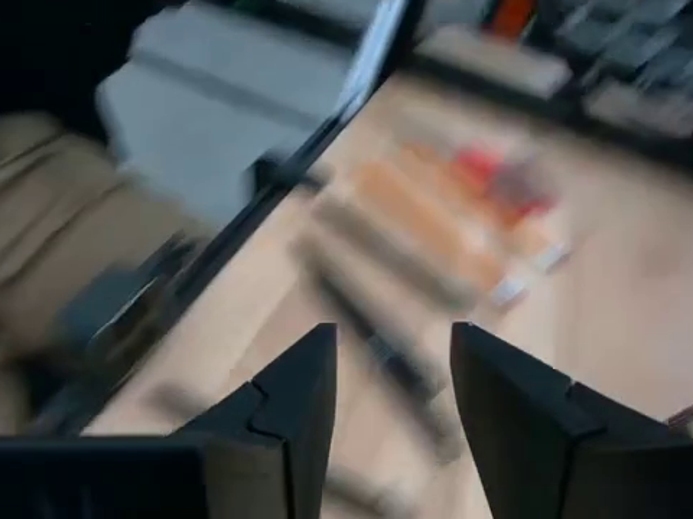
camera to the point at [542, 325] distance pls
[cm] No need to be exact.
Approx. 32cm
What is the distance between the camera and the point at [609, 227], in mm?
Approx. 408mm
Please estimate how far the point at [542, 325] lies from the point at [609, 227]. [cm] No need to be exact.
Approx. 15cm
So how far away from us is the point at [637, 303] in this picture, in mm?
Approx. 351mm
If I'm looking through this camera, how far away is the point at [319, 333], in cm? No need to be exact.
Approx. 10cm
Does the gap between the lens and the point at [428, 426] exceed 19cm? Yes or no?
Yes
